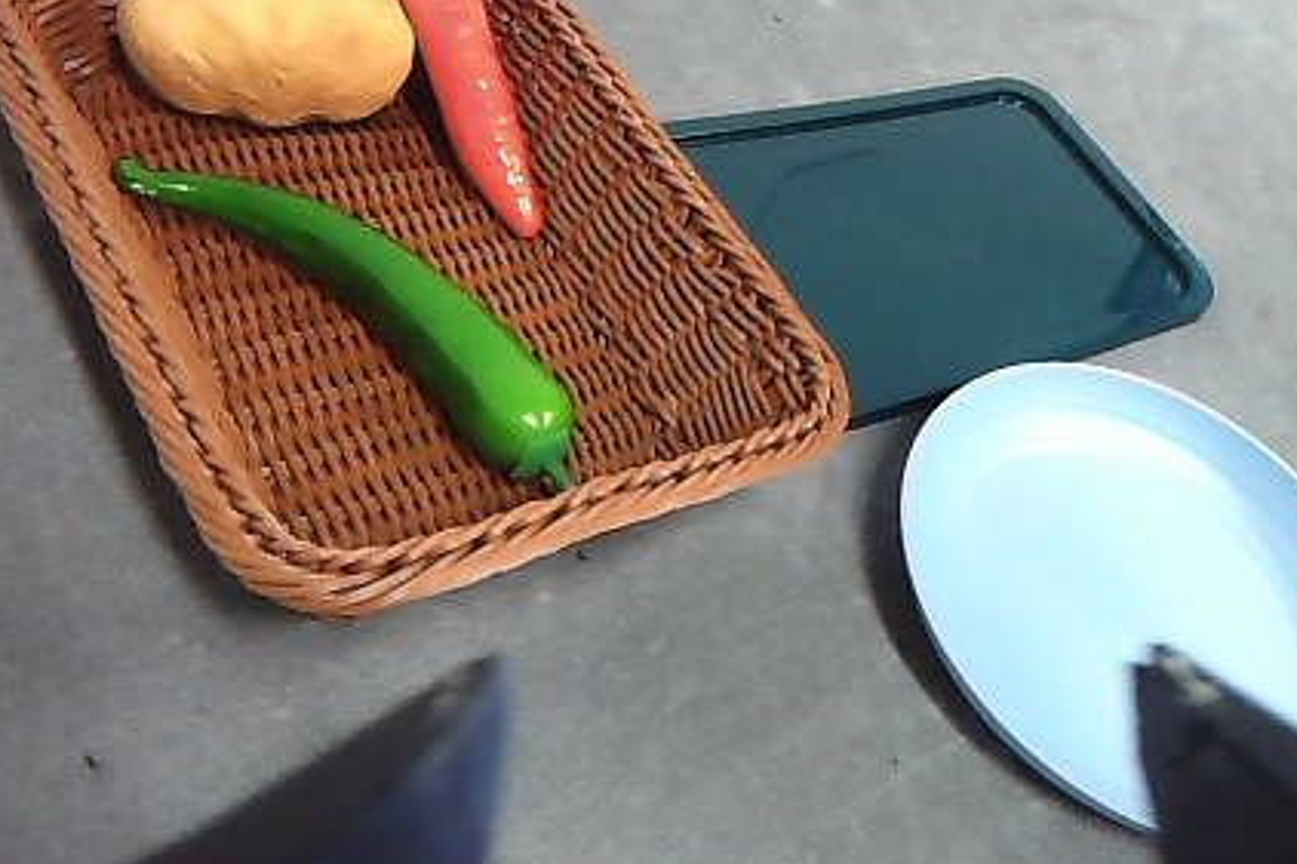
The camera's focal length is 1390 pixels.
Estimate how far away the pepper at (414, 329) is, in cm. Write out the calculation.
Physical size ~ 14.3 cm
Edge pixels: (211, 175), (573, 450)
Size in pixels = sqrt((573 - 211)**2 + (450 - 175)**2) = 455 px
Depth = focal length * physical size / size in pixels = 1390 * 14.3 / 455 = 43.7 cm
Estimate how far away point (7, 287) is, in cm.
42.6
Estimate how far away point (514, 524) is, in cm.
36.1
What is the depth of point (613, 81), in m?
0.495
